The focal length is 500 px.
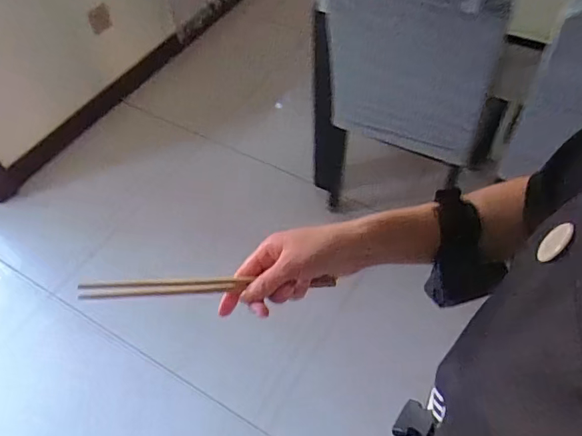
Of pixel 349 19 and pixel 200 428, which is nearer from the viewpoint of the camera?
pixel 349 19

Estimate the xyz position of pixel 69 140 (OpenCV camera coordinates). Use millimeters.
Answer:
(-864, -304, 1951)

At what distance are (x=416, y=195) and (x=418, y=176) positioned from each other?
0.250ft

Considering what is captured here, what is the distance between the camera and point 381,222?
43.0 centimetres

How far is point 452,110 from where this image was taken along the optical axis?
117.6 centimetres

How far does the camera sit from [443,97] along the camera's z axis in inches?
45.20

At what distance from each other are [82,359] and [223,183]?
81.8 cm

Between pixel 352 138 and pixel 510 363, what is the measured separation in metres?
1.396

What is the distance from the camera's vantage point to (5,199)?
1753 millimetres

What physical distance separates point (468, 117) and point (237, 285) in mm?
906

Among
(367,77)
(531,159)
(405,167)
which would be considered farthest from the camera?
(405,167)

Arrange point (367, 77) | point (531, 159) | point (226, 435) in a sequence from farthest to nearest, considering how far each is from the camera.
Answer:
point (226, 435), point (367, 77), point (531, 159)

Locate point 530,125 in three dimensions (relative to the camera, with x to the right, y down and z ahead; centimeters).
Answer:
(48.7, -18.8, 101.4)

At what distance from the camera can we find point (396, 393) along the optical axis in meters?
1.263

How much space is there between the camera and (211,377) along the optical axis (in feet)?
4.292

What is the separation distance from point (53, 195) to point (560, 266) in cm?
180.6

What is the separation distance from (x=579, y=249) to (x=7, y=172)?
187.2 cm

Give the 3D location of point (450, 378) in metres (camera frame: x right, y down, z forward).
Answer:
(0.105, 0.106, 0.330)

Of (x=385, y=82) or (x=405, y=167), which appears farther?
(x=405, y=167)

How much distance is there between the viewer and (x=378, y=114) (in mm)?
1248

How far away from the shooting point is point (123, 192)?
184.6 centimetres

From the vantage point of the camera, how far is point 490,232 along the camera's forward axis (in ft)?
1.458

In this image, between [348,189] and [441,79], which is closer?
[441,79]
